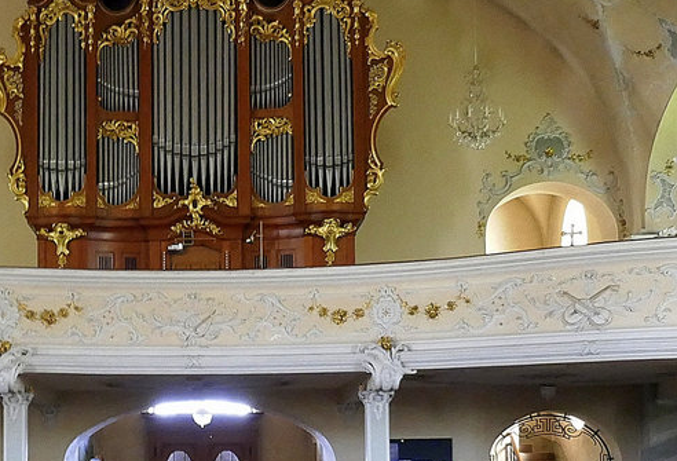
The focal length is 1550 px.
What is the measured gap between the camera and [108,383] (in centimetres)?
2140

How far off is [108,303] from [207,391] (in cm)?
408

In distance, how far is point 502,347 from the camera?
18.2 m

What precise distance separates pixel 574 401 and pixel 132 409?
258 inches

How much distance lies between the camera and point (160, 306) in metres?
18.8

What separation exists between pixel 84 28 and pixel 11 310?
4555 mm

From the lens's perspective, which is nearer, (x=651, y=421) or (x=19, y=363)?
(x=19, y=363)

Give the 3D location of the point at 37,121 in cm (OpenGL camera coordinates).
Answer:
(-403, 146, -2052)

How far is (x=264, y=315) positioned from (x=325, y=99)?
3.47 m

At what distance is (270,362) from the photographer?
18809mm

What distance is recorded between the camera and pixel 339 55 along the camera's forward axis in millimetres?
20964

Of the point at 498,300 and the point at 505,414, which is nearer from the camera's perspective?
the point at 498,300

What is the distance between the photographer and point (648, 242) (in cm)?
1743

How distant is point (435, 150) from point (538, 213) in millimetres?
6419

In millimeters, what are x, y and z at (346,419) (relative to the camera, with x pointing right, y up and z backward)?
(105, -2829, -23380)

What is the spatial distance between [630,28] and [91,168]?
745 centimetres

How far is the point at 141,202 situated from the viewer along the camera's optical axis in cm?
2047

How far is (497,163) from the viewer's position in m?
23.2

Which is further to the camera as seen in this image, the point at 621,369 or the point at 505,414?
the point at 505,414

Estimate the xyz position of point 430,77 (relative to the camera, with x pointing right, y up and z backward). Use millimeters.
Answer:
(1365, 2295, -23405)

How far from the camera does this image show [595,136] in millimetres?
22759
